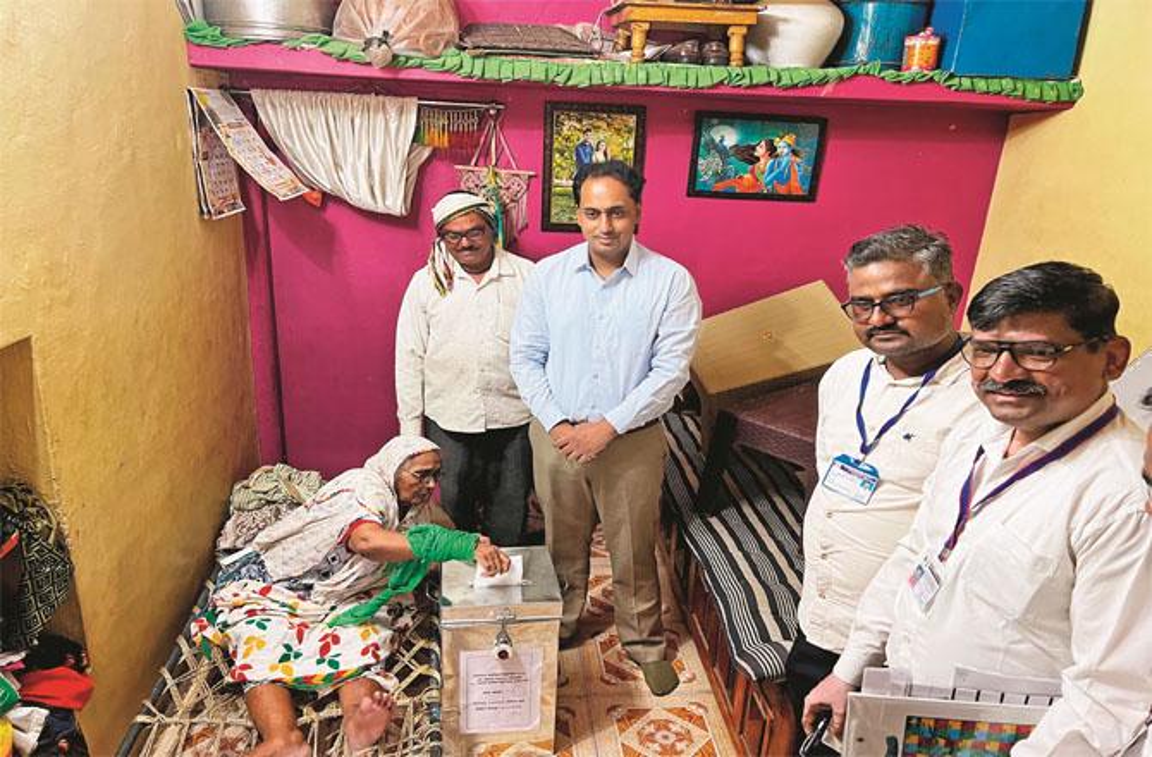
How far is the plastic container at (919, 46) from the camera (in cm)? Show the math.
Opposite edges: (925, 27), (925, 72)
Physical size ≈ 15.5 cm
Apparent size = 72 − 27 = 45 px
Focal length ≈ 790 px
Depth = focal length × physical size ÷ apparent size = 790 × 15.5 ÷ 45 = 272.1 cm
